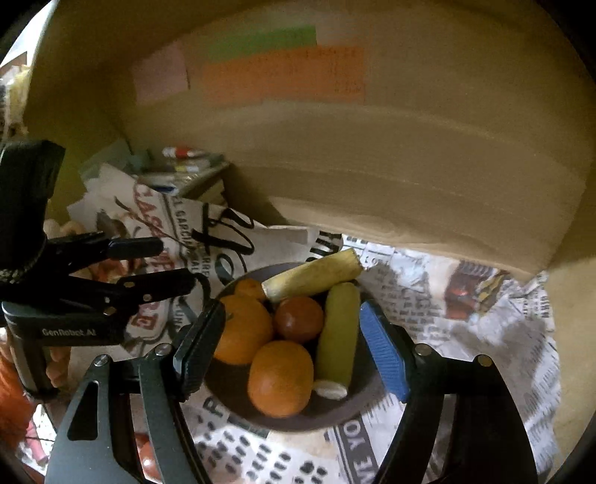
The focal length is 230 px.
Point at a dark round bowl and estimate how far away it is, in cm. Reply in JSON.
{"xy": [224, 387], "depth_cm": 17.5}
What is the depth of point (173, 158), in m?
0.317
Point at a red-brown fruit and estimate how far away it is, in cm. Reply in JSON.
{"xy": [299, 319], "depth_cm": 19.7}
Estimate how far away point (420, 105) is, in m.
0.167
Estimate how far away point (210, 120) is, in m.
0.275
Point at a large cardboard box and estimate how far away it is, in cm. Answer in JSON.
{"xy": [410, 168], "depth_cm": 21.6}
